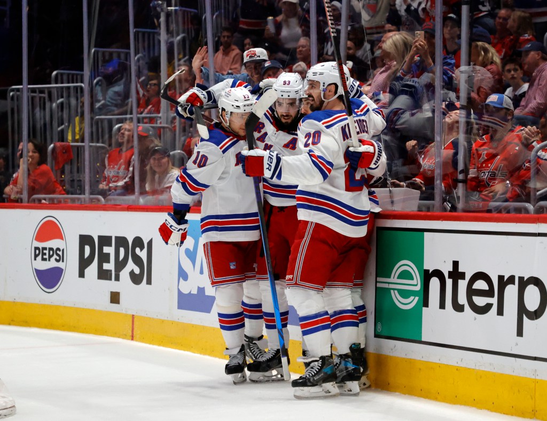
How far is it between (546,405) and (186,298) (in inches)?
160

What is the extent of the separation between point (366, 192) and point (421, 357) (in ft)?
2.58

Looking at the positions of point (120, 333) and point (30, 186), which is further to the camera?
point (30, 186)

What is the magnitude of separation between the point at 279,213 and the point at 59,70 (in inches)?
215

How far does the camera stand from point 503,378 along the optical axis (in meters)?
6.50

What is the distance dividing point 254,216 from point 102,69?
4486 mm

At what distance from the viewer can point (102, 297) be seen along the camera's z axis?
11227 mm

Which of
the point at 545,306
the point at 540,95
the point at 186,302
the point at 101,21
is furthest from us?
the point at 101,21

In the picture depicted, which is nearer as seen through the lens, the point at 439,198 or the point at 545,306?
the point at 545,306

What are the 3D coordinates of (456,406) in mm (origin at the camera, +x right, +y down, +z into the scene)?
(767, 822, 6855)

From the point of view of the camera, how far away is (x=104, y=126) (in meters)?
12.2

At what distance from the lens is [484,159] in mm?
7512

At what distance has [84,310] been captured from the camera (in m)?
11.5

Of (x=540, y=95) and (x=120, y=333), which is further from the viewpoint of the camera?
(x=120, y=333)

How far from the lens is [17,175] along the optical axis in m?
13.2

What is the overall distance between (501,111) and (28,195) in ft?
19.8

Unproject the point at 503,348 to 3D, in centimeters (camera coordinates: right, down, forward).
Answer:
(92, 55, 653)

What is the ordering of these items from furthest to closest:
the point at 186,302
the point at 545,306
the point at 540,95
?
the point at 186,302 → the point at 540,95 → the point at 545,306

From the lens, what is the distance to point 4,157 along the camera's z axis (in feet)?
44.9

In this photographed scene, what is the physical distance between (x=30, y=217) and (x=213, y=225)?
4.45 meters

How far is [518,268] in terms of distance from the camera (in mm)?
6473

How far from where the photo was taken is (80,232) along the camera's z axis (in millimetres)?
11609

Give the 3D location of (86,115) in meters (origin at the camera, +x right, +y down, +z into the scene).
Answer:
(-1.43, -0.73, 12.53)
